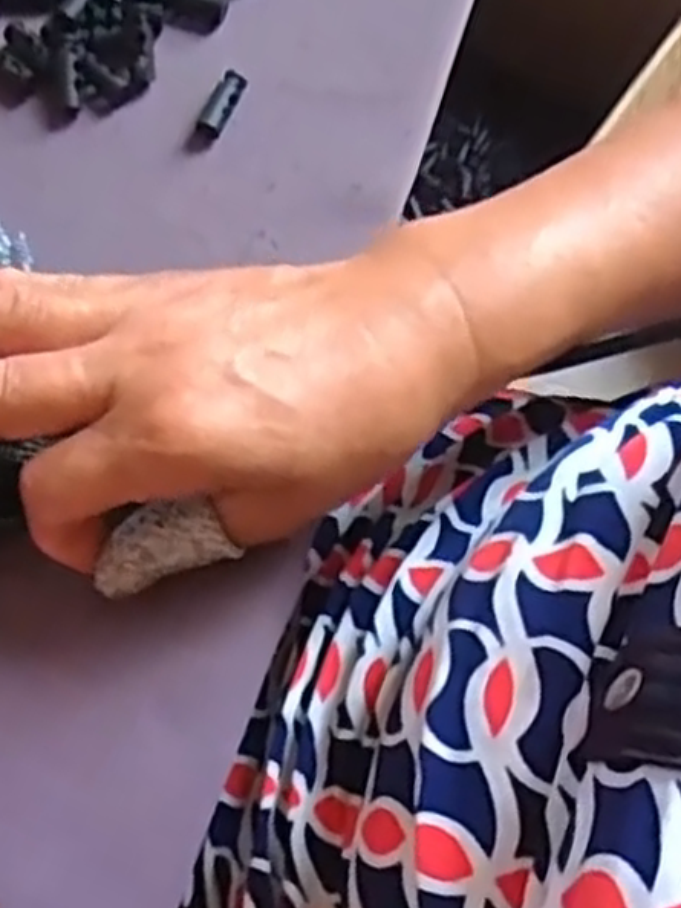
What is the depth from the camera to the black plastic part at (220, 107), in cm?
36.9
